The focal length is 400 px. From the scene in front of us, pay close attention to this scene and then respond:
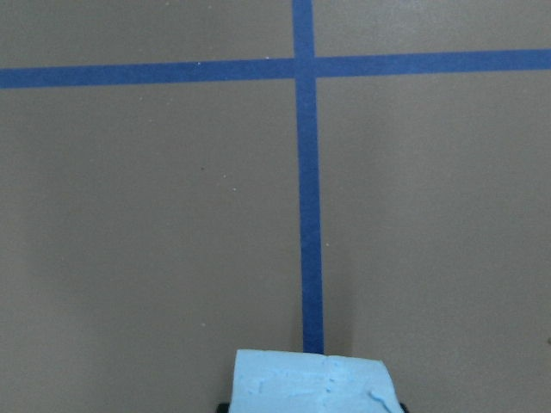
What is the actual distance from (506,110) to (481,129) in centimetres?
1.5

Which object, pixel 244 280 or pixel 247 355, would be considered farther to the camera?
pixel 244 280

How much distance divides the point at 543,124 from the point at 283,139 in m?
0.126

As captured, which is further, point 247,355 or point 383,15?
point 383,15

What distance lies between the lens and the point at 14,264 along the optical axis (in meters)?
0.198

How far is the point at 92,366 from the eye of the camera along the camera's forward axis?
197 mm

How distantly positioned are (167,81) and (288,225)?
3.67 inches

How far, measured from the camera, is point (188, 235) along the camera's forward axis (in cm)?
19.6

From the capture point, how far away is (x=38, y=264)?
19.8 cm

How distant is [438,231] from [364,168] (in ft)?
0.154

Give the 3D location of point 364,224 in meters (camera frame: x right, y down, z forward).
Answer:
(0.043, 0.009, 0.193)

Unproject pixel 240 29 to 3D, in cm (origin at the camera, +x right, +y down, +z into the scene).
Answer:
(-1.7, -8.6, 19.5)

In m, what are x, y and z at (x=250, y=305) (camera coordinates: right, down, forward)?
(-0.012, 0.050, 0.195)

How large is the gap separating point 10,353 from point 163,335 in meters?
0.078

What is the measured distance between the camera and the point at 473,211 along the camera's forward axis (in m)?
0.192

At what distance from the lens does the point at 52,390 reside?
0.197 meters

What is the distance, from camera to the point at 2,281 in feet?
0.650

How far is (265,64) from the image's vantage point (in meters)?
0.195

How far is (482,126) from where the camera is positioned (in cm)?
19.2

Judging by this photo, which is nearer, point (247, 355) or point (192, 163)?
point (247, 355)

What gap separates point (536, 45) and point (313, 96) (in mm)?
110
